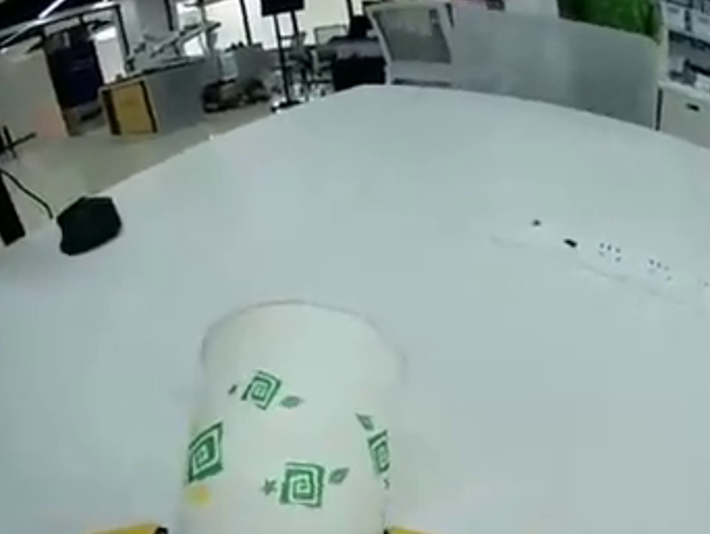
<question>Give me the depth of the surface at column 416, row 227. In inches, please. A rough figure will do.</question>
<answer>13 in</answer>
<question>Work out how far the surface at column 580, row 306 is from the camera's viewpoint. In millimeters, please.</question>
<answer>237 mm</answer>
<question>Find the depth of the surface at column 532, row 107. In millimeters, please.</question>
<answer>739 mm</answer>
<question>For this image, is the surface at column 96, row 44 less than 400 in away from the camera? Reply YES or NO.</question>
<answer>YES</answer>
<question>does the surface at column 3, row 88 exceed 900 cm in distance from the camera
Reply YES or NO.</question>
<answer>NO</answer>
